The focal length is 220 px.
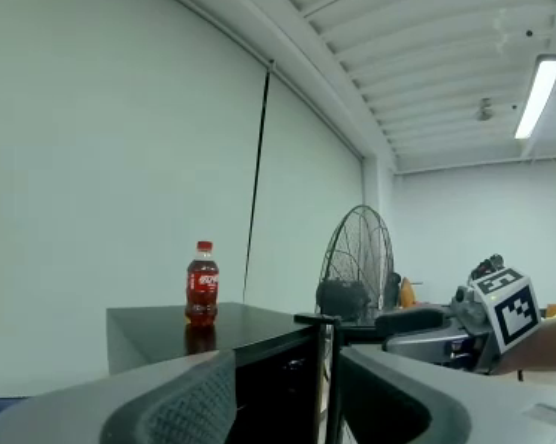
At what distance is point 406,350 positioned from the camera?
0.666 feet

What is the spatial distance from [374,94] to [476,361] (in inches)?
100.85

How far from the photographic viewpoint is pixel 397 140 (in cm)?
286.1

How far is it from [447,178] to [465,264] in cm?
134.2

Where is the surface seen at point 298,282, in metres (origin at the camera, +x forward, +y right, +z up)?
(1.555, 0.147, -0.430)

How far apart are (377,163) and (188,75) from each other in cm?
246.7

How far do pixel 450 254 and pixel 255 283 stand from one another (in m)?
2.975

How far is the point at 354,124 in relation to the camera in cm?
216.8

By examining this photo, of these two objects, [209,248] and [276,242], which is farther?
[276,242]

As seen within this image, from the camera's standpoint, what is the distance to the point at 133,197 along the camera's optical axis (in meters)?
0.786

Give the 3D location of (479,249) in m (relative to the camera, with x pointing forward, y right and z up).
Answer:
(2.468, 2.813, -0.338)

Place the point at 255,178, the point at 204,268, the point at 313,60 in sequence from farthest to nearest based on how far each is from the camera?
the point at 313,60, the point at 255,178, the point at 204,268

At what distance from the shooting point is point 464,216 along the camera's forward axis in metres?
2.680

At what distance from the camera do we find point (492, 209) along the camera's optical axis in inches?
96.57

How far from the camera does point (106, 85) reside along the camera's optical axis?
0.697 m

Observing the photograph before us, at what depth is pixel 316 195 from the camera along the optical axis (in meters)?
1.833

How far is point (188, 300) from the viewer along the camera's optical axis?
0.383m

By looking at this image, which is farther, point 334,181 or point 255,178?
point 334,181

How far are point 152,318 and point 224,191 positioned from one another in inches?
32.16

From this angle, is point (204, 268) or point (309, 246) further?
point (309, 246)

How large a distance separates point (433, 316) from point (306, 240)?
1411mm

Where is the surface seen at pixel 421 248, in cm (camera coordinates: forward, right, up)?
(295.3, 211.7, -36.2)

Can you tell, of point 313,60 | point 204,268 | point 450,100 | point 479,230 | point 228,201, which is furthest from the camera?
point 479,230
